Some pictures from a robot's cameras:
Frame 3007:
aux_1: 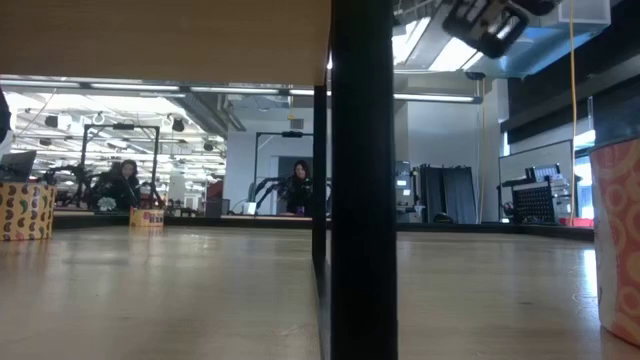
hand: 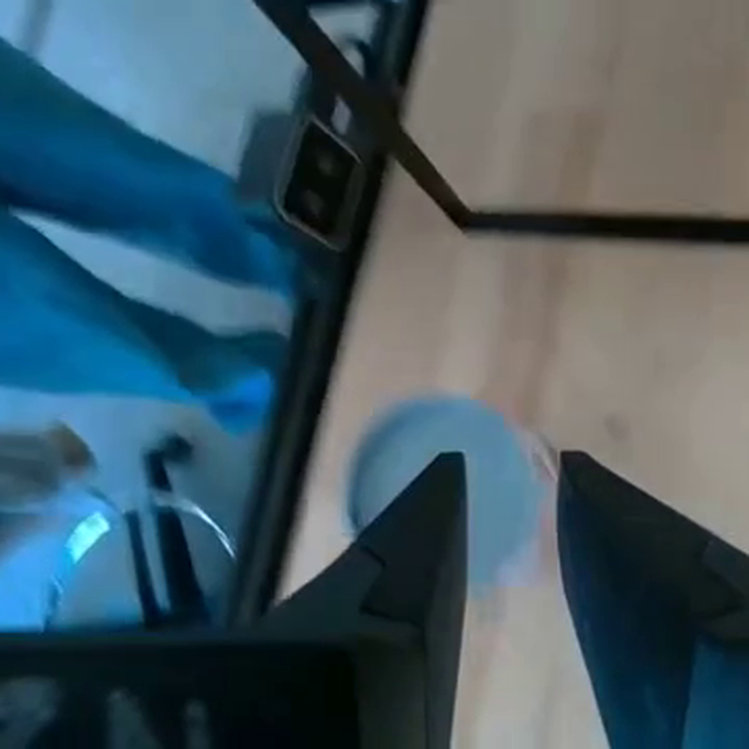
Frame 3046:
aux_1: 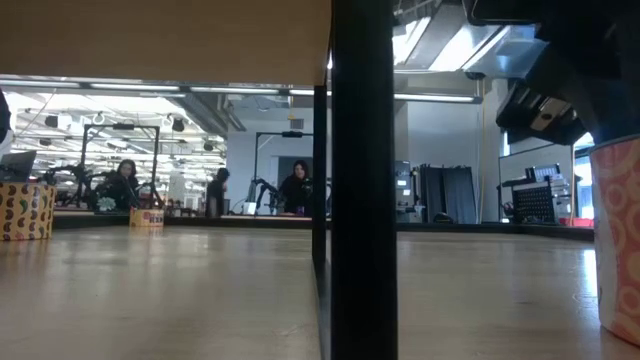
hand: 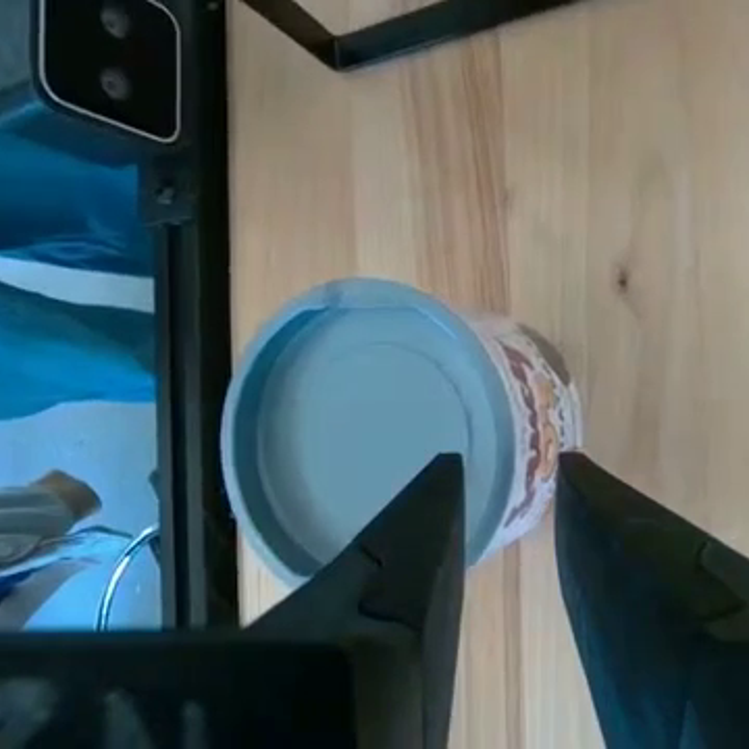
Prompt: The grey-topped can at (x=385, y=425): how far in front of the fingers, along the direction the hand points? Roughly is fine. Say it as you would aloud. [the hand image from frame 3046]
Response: Two centimetres

